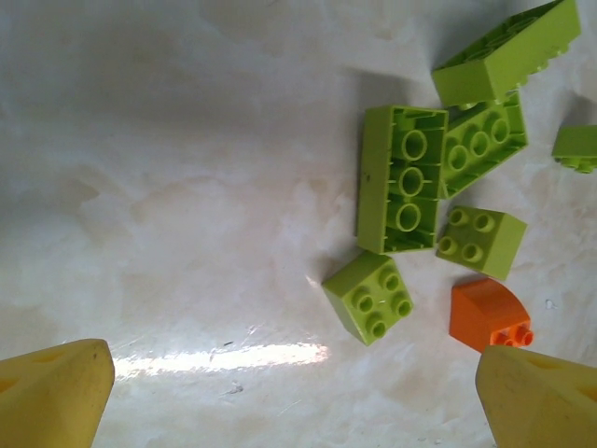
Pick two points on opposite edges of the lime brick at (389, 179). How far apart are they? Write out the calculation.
Actual size ~ 3.7 cm
Opposite edges: (360, 177), (440, 184)
Size in pixels = sqrt((440 - 360)**2 + (184 - 177)**2) = 80 px
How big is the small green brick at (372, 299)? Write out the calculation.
Actual size ~ 3.6 cm
Opposite edges: (347, 265), (392, 325)
Size in pixels = sqrt((392 - 347)**2 + (325 - 265)**2) = 75 px
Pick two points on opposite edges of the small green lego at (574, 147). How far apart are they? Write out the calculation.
Actual size ~ 2.6 cm
Opposite edges: (574, 126), (574, 169)
Size in pixels = 169 - 126 = 43 px
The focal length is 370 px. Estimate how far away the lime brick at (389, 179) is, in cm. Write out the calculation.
Depth = focal length * actual size / size in pixels = 370 * 3.7 / 80 = 17.1 cm
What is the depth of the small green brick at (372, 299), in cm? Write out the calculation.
Depth = focal length * actual size / size in pixels = 370 * 3.6 / 75 = 17.8 cm
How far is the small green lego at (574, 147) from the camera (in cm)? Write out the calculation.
Depth = focal length * actual size / size in pixels = 370 * 2.6 / 43 = 22.4 cm
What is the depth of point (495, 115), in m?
0.193
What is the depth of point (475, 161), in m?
0.196
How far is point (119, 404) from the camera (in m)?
0.151
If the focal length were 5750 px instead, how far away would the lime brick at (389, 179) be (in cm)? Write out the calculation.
Depth = focal length * actual size / size in pixels = 5750 * 3.7 / 80 = 265.9 cm
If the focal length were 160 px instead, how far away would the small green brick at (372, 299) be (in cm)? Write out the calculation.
Depth = focal length * actual size / size in pixels = 160 * 3.6 / 75 = 7.7 cm
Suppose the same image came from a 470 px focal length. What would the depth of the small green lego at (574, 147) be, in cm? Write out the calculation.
Depth = focal length * actual size / size in pixels = 470 * 2.6 / 43 = 28.4 cm
